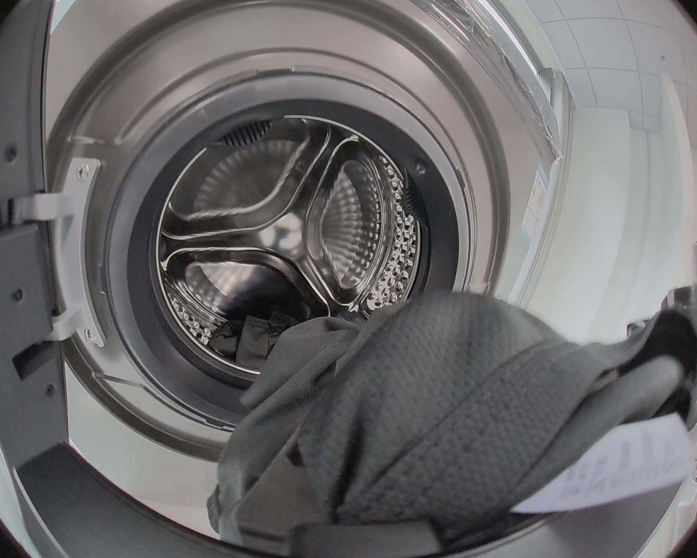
Q: closer to camera: point x=175, y=395 or point x=300, y=194?
A: It looks like point x=175, y=395 is nearer.
Q: Please report the distance between the lens and point x=241, y=132. Report lengths in centimeters.
A: 13.2 cm or so.
Q: please estimate depth for point x=486, y=125
Report lengths in centimeters.
A: It's roughly 15.2 cm from the lens.
